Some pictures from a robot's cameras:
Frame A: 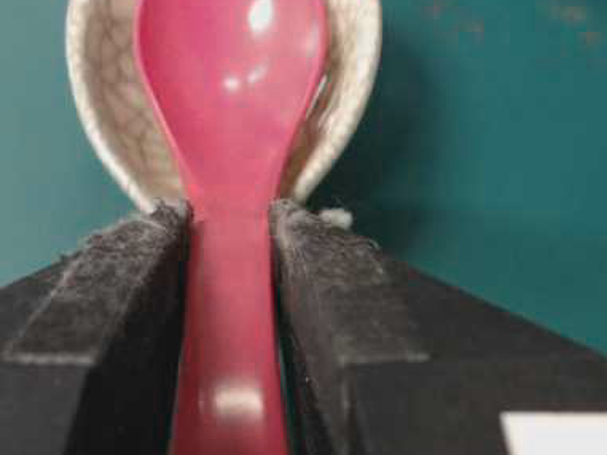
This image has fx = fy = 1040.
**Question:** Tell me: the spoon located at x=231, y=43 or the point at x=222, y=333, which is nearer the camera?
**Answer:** point at x=222, y=333

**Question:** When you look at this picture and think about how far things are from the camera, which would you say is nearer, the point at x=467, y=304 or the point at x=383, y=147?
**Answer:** point at x=467, y=304

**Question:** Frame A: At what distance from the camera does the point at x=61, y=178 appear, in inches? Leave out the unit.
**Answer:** 8.5

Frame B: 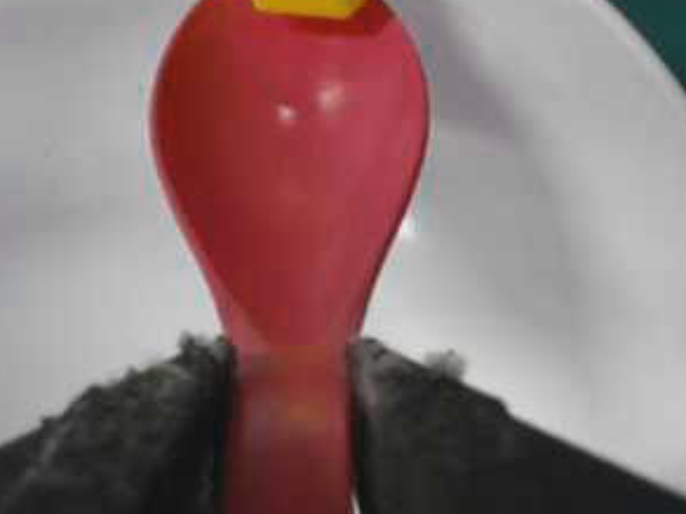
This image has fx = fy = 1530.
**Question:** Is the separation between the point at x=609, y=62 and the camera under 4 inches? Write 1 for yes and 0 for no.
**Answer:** 0

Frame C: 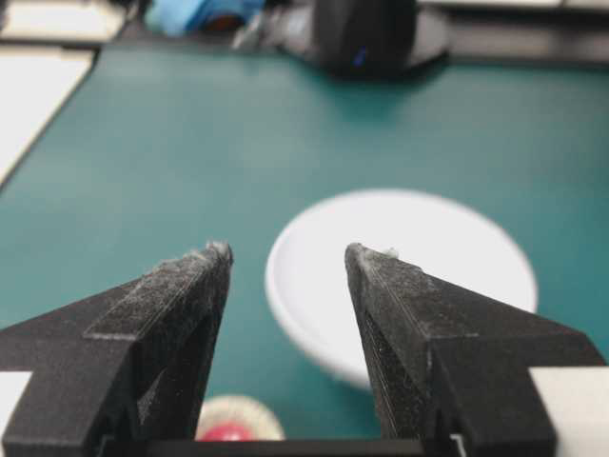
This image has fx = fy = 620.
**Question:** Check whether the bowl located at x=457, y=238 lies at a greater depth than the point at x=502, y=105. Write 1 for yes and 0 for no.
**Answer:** 0

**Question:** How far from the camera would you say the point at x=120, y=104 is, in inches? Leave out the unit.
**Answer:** 25.5

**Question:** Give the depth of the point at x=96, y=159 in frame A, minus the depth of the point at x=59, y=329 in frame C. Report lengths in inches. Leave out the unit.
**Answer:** 5.1

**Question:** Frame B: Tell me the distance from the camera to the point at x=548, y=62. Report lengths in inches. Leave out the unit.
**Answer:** 9.2

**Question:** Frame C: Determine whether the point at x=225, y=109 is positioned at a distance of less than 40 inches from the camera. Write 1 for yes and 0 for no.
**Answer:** 1

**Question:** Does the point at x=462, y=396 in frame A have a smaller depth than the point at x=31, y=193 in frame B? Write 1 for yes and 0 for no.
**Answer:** 1

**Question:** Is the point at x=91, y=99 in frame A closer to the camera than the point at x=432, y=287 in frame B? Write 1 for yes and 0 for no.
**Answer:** 1

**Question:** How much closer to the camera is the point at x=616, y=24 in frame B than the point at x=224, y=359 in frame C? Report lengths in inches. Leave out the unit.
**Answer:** 6.9

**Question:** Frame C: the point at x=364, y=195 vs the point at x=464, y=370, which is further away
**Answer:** point at x=364, y=195

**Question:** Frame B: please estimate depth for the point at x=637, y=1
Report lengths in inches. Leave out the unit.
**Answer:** 11.3

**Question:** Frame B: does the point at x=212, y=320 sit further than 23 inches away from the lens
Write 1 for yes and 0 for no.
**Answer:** 0

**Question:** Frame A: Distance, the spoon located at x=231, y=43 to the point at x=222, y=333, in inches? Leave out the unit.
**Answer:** 2.7

